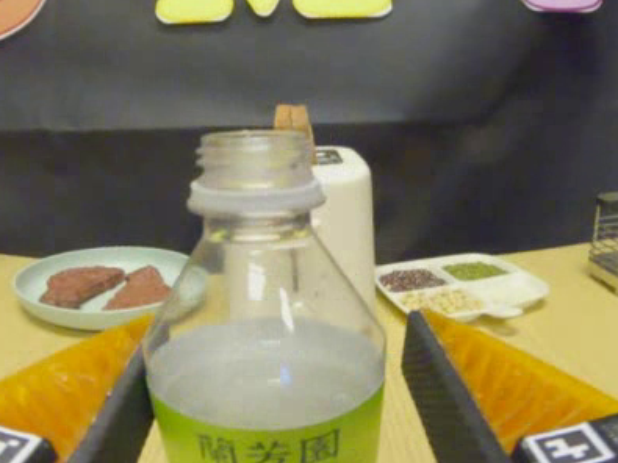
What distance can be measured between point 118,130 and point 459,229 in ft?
1.616

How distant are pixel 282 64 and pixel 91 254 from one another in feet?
1.220

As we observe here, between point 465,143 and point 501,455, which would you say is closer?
point 501,455

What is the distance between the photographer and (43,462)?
0.076 meters

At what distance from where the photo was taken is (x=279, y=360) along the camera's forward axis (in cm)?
11.3

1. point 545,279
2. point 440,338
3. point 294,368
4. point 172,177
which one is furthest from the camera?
point 172,177

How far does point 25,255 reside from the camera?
658 millimetres

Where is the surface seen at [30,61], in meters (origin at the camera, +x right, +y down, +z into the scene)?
(-0.397, -0.255, 0.596)

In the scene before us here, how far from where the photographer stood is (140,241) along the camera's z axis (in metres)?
0.664

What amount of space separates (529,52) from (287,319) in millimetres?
684

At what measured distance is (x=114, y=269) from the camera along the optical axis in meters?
0.547

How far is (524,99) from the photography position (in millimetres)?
653

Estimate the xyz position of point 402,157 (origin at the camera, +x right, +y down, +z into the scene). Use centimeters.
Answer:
(12.6, -11.1, 66.1)

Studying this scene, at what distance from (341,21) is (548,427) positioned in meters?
0.645

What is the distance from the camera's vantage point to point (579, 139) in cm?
67.3

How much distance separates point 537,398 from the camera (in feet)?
0.342

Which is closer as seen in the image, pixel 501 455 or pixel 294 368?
pixel 501 455

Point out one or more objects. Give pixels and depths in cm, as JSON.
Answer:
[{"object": "plate", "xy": [52, 307], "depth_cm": 40.5}, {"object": "bottle", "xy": [269, 393], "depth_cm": 11.0}, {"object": "white container", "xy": [351, 216], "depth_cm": 38.3}, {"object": "small divided tray", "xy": [460, 283], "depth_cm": 49.0}]
